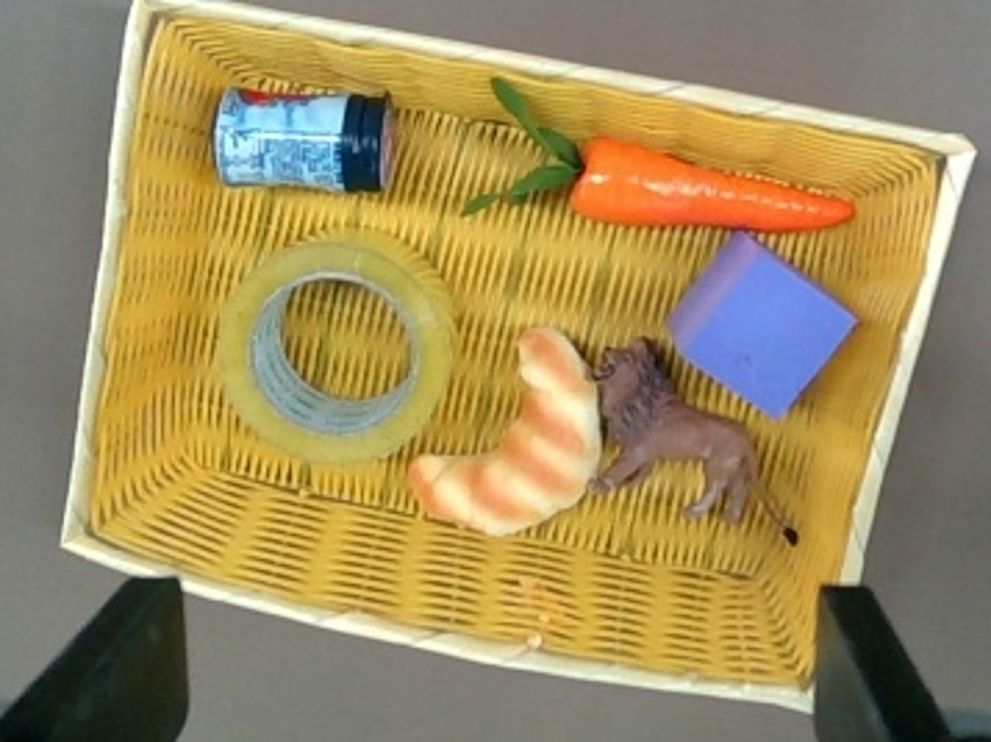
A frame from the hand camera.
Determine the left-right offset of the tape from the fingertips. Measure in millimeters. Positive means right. -118
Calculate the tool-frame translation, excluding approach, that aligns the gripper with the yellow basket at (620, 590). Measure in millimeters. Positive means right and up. (34, -177)
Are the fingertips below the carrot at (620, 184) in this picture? yes
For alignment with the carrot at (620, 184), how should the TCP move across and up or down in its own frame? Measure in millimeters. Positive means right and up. (33, 35)
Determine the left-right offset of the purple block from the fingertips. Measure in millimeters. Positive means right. 94
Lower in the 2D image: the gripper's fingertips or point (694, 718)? point (694, 718)
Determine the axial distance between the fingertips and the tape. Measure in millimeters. 358
